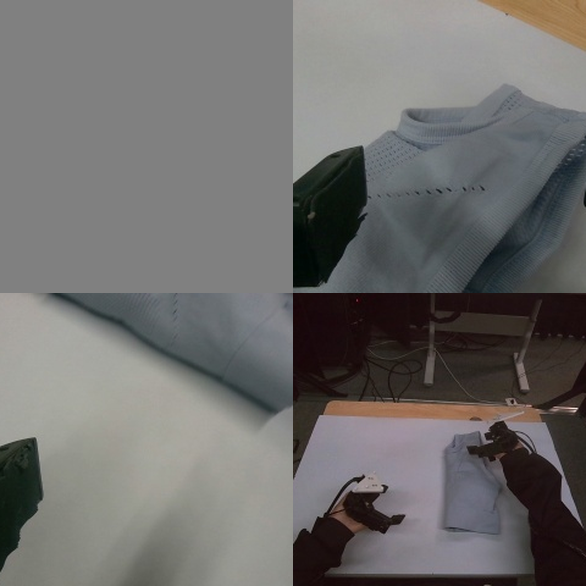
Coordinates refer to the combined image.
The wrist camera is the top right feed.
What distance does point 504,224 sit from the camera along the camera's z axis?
0.106 meters

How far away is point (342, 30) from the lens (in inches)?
11.59

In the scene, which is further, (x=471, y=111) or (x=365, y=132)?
(x=365, y=132)

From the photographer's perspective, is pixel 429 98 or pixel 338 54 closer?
pixel 429 98

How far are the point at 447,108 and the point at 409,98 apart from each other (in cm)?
4.4

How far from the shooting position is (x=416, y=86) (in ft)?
0.776

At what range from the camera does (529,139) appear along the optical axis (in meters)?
0.137

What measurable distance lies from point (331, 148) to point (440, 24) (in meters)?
0.164

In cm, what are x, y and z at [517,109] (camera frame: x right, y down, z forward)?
(5.1, -2.4, 17.2)

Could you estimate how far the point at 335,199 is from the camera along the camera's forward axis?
0.074 metres

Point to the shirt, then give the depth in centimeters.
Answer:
[465,202], 11.9 centimeters

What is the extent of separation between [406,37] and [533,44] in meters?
0.127

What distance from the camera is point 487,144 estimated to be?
0.475ft

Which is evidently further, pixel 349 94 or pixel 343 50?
pixel 343 50

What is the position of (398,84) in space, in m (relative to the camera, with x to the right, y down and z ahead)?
(-0.037, -0.056, 0.241)

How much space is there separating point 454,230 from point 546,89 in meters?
0.155

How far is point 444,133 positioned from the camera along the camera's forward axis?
0.173 m

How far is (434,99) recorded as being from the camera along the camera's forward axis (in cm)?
22.6
